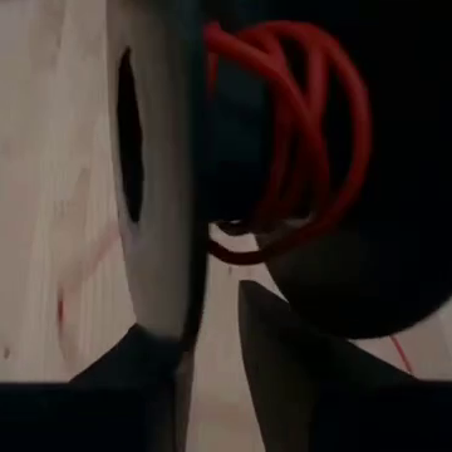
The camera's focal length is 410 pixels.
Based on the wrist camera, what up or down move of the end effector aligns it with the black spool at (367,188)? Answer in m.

up: 0.040

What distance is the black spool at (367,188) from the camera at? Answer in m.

0.062

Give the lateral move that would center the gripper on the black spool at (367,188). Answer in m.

right: 0.019

